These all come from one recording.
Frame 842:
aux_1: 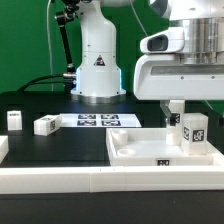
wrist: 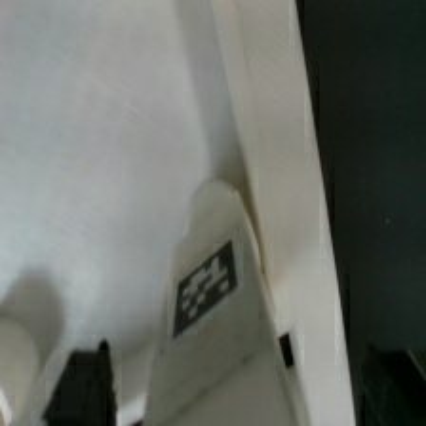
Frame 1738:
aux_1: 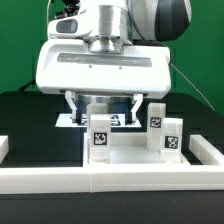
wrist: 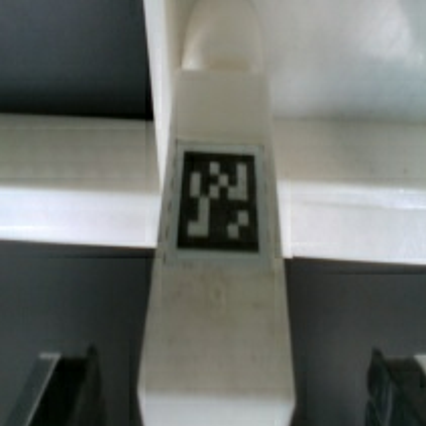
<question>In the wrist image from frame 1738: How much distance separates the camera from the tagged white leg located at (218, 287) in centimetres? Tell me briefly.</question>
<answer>Approximately 6.9 cm.</answer>
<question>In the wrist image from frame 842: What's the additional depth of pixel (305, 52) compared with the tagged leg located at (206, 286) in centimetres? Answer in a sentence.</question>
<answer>That's about 4.8 cm.</answer>
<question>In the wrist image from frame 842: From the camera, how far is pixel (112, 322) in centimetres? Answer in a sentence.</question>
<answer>I'd estimate 15.5 cm.</answer>
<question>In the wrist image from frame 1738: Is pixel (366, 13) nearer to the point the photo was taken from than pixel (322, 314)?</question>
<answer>Yes.</answer>
